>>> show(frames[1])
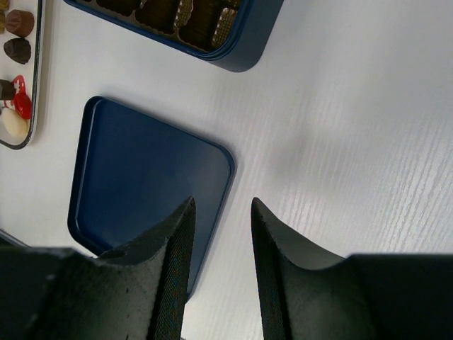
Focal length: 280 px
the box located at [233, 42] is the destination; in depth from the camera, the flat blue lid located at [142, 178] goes closer
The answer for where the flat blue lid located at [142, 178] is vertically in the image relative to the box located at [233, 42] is down.
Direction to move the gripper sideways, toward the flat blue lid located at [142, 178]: left.
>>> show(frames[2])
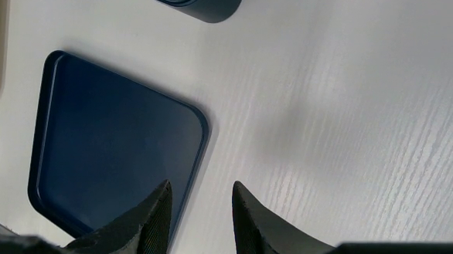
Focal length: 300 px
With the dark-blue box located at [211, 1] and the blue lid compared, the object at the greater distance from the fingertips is the blue lid.
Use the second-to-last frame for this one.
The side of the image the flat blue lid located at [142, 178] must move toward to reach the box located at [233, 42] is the right.
